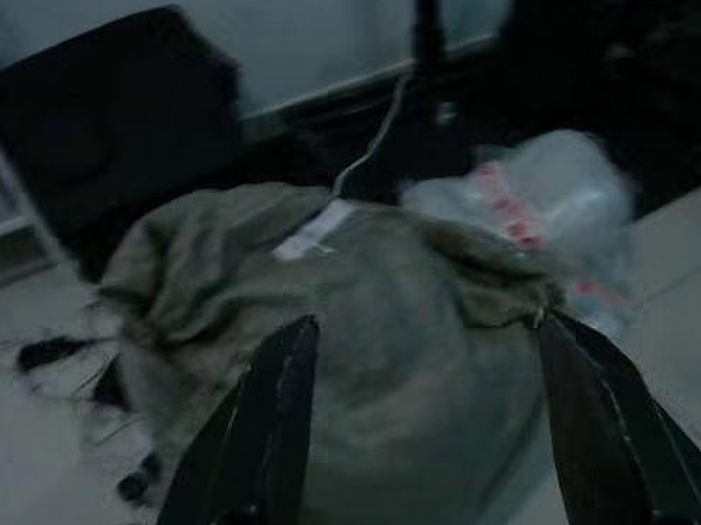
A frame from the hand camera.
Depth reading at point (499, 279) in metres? 0.779 m
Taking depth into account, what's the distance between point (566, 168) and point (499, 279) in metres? 0.372 m
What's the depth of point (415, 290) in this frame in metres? 0.678 m
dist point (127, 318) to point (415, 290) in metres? 0.322 m
